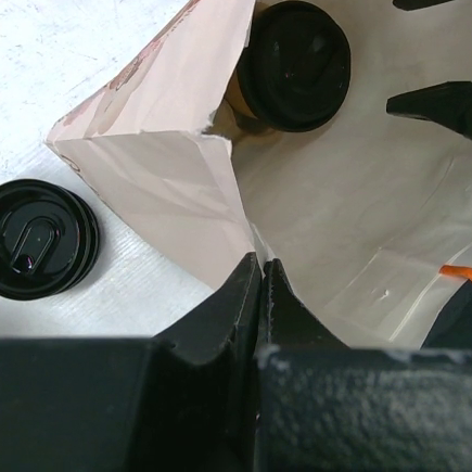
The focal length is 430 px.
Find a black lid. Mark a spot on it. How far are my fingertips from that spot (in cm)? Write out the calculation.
Where the fingertips would meet: pixel (263, 265), depth ≈ 14.9 cm
Black lid: pixel (33, 232), depth ≈ 32.8 cm
Ahead = object depth - fingertip depth = 32.8 - 14.9 = 17.9 cm
Right of the fingertips ≈ -18.4 cm
Down from the fingertips ≈ -0.5 cm
Total distance = sqrt(ahead^2 + right^2 + down^2) = sqrt(17.9^2 + (-18.4)^2 + (-0.5)^2) = 25.7 cm
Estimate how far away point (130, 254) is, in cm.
37.1
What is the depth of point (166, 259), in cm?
37.7
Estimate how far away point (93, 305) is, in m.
0.361
